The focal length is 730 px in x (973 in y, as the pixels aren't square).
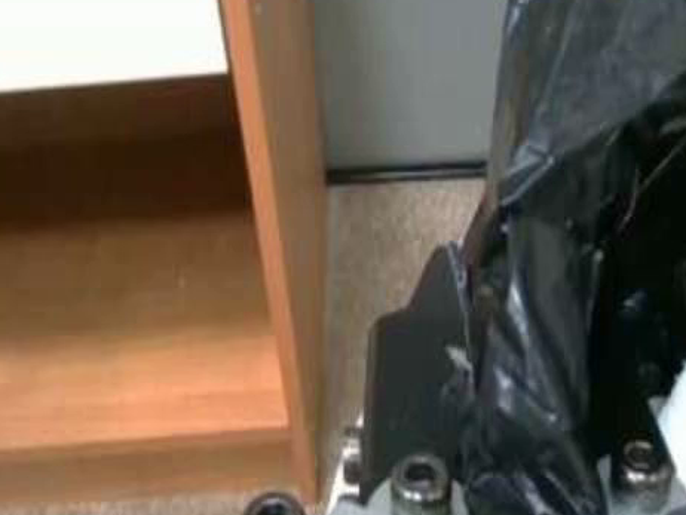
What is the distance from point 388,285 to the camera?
0.684m

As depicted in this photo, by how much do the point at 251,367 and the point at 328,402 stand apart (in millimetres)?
92

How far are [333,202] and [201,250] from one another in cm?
18.6

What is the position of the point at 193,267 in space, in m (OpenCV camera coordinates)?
(-0.122, 0.007, 0.610)

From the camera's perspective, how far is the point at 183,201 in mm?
665

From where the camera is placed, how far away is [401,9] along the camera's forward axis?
0.684 meters

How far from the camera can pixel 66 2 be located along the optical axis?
35.5cm

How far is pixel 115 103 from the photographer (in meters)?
0.719

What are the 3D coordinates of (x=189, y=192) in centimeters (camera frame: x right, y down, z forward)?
(-13.9, -4.4, 67.4)

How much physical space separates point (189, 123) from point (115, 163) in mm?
76

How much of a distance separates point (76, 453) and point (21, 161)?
0.303m

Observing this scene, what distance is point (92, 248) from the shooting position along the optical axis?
63.1 centimetres

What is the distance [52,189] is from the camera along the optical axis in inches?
27.19

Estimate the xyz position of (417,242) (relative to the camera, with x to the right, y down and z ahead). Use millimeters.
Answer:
(75, -10, 719)

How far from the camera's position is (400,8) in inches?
26.93

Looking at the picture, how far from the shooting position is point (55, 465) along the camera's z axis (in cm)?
53.5
